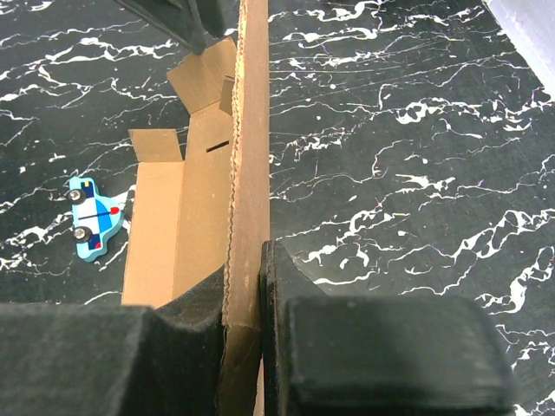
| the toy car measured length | 0.075 m |
